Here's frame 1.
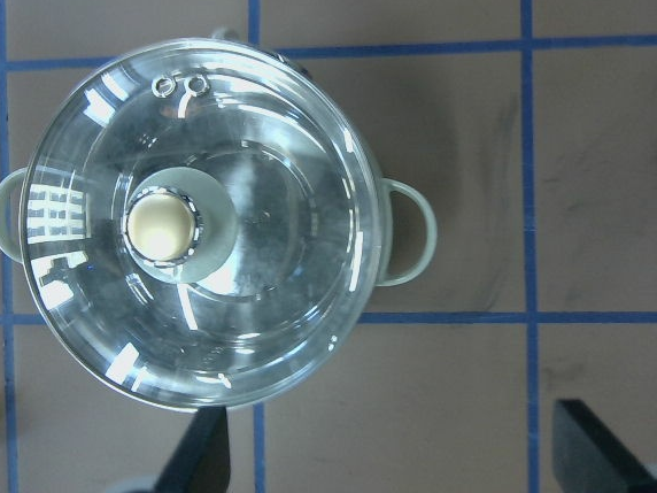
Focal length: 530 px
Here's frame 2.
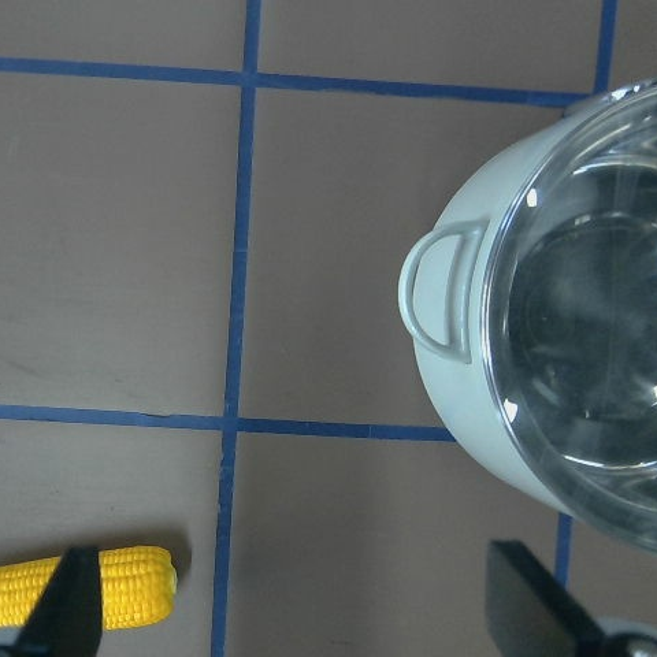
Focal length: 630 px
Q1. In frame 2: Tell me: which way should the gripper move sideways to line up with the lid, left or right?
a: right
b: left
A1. a

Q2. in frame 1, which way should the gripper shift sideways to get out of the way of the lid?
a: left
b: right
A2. b

